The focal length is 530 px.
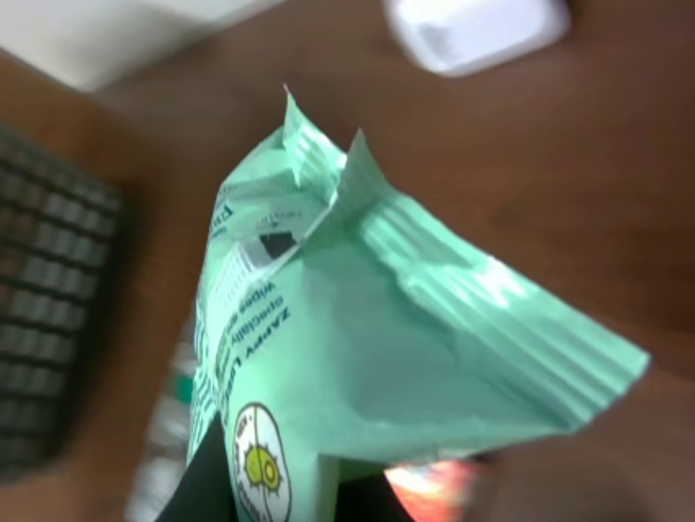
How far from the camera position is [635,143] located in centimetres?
30.0

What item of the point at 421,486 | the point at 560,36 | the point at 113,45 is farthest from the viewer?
the point at 113,45

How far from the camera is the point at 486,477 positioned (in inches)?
11.36

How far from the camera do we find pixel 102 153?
0.725m

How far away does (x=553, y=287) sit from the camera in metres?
0.300

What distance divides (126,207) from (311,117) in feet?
0.938

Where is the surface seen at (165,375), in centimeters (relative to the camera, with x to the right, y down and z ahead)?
(-16.9, 10.6, 47.5)

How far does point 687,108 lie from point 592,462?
18.2 centimetres

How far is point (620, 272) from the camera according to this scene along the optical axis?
11.16 inches

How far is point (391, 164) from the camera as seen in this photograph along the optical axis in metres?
0.394

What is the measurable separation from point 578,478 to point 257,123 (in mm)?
395

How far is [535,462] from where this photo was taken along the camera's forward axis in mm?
277

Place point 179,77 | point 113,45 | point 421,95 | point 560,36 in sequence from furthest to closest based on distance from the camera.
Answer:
point 113,45 > point 179,77 > point 421,95 > point 560,36

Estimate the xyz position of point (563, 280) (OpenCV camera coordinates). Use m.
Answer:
(0.113, 0.010, 0.298)

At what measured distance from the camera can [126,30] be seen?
0.703 m

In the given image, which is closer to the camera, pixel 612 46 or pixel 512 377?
pixel 512 377

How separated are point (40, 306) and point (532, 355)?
55.6 cm

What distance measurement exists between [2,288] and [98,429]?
171 mm

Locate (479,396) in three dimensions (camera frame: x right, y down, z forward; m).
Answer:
(0.015, 0.015, 0.063)

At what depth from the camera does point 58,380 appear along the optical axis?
532 millimetres

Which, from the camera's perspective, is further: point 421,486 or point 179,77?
point 179,77

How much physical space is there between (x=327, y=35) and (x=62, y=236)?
1.103 ft

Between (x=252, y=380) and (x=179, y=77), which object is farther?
(x=179, y=77)
